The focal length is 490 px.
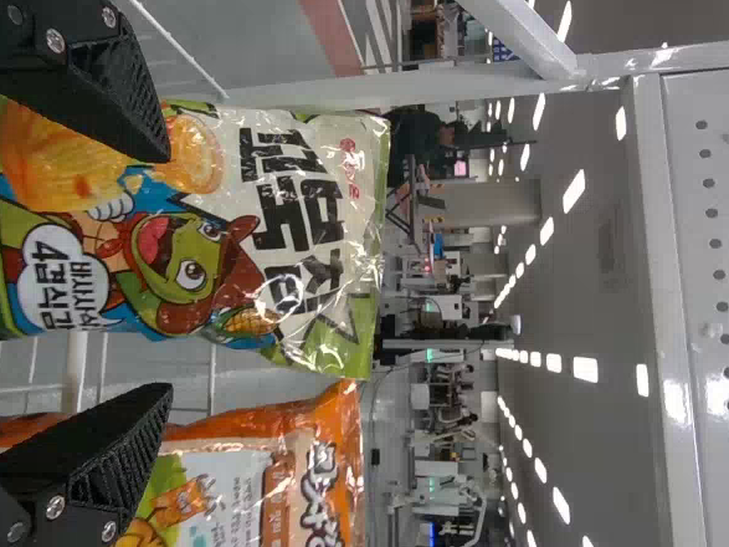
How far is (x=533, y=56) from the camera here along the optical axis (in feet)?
0.829

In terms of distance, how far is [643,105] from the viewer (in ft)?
0.856

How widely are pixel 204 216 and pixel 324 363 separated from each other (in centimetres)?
10.0

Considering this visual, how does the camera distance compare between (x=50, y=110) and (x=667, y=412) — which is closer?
(x=50, y=110)

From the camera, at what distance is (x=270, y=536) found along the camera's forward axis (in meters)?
0.232

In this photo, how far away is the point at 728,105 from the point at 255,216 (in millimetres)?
251

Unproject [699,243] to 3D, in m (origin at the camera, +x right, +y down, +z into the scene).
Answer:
(0.170, -0.015, 0.247)

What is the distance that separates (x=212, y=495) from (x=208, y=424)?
0.034 metres

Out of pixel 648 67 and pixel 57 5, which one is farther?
pixel 648 67

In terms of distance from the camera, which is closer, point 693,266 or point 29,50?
point 29,50

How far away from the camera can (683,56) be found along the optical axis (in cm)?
25.8

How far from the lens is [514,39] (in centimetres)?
23.8

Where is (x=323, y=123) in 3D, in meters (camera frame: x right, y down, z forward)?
(-0.025, -0.091, 0.297)

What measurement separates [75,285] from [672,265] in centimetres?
28.6

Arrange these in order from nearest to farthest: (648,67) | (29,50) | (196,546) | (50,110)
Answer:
(29,50) → (50,110) → (196,546) → (648,67)

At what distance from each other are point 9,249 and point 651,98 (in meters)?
0.323

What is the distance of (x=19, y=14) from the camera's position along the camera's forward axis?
0.101 m

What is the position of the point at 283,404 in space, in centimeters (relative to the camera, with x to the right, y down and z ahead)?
(-4.5, 7.3, 27.3)

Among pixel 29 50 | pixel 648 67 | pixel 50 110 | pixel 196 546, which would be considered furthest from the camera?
pixel 648 67

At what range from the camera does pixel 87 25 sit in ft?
0.401

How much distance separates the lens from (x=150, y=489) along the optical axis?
0.687 feet

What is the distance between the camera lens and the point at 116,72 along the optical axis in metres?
0.135
